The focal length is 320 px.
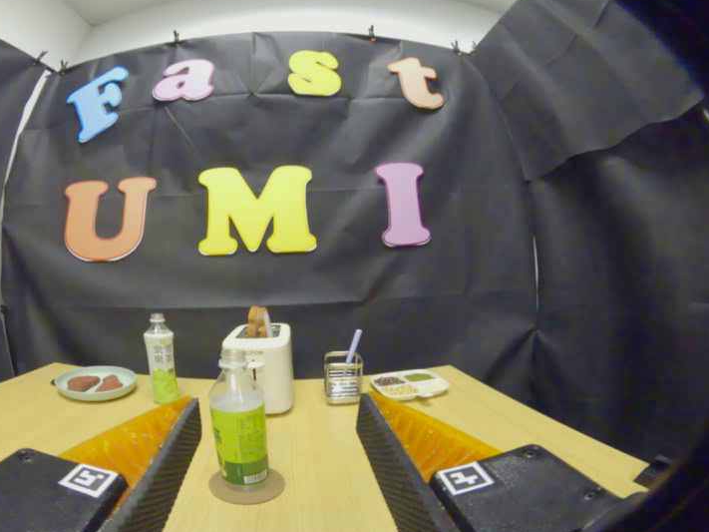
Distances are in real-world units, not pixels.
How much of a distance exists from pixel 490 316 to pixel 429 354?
0.767 ft

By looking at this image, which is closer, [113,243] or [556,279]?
[113,243]

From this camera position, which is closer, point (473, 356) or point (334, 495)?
point (334, 495)

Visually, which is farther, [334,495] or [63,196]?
[63,196]

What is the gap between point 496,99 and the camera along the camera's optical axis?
0.99 metres

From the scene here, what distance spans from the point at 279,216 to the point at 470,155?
67.0 centimetres

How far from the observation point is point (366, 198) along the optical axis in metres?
0.92

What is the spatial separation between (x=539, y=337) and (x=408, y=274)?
1.749 ft

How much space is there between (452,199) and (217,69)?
932 mm

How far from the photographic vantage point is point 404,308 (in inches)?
36.14

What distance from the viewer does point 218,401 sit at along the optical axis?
0.948 feet

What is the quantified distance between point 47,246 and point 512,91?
5.641 ft

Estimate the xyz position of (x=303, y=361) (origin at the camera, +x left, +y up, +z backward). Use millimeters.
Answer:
(132, -304, -846)

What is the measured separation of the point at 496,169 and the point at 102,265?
1285 millimetres

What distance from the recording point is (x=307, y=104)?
2.959ft

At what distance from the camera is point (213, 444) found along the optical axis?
1.263 ft

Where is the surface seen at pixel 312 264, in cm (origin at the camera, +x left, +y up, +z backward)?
(11.3, 0.6, -87.3)

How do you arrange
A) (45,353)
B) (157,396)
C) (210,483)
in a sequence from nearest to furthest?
(210,483) → (157,396) → (45,353)

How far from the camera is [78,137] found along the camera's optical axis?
69.7 centimetres

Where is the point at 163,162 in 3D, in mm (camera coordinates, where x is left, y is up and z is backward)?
(551, 365, -786)

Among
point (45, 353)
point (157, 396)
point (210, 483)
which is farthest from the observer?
point (45, 353)

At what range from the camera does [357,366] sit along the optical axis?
61.9 centimetres

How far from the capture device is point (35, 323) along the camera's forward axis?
0.63m
